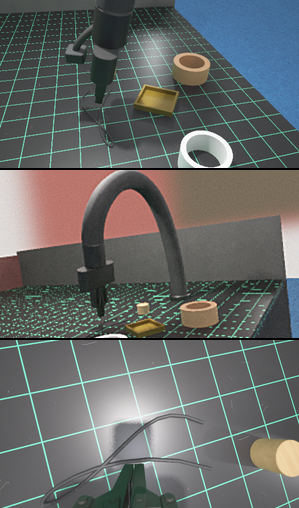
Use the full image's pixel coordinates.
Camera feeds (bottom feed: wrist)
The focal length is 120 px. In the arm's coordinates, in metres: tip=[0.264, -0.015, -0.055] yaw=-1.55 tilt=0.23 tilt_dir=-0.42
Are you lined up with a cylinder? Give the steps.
Cylinder: at (276, 455)
Going straight down, the gripper lands at: (134, 461)
Offset right in the image ≈ 0.159 m
Offset up in the image ≈ 0.007 m
Image right, in the arm's axes = (cos(yaw), sin(yaw)) = (cos(-1.55), sin(-1.55)) = (0.021, -1.000)
Image up, in the arm's axes = (-sin(yaw), cos(yaw)) = (1.000, 0.021)
Move = offset right · image right + offset up · image up = 0.159 · (0.021, -1.000) + 0.007 · (1.000, 0.021) = (0.010, -0.159) m
New position = tip + move = (0.264, -0.015) + (0.010, -0.159) = (0.274, -0.174) m
Distance to move = √(0.010² + (-0.159)²) = 0.159 m
Lined up (within 0.02 m)? 0.159 ≥ 0.02, so no
